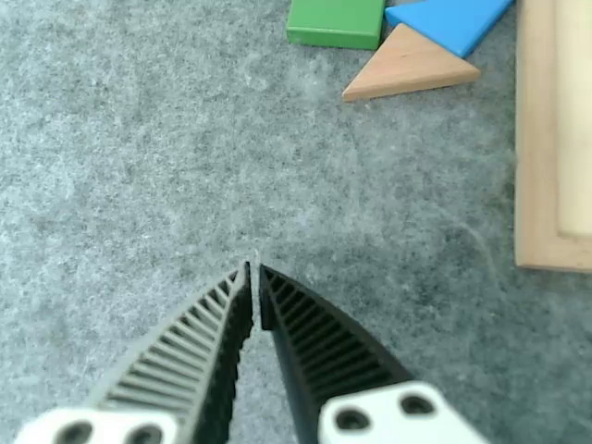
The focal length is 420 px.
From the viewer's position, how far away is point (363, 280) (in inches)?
3.56

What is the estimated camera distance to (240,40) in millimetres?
102

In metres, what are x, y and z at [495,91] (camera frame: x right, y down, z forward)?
(0.046, -0.028, 0.094)

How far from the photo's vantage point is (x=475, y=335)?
0.086 meters

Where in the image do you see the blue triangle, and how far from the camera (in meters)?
(449,23), 0.094 meters

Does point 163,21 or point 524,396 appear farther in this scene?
point 163,21

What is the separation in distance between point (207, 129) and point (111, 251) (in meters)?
0.036

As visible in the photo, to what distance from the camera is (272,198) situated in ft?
0.315

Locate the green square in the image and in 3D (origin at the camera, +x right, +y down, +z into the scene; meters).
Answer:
(337, 19), at (0.011, -0.045, 0.096)

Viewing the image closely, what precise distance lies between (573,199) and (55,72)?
0.396ft

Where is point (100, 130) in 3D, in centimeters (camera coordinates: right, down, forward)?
(-4.6, -2.1, 10.3)

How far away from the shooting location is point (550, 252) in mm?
83

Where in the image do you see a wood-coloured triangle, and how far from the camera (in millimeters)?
(406, 74), 94 millimeters

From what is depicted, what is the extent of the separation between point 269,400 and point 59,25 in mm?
105

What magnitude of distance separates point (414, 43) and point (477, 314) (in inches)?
2.37

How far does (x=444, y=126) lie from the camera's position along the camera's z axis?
9.4 cm

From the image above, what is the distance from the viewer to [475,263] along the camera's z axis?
3.48 inches

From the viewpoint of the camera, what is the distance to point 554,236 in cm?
8.2
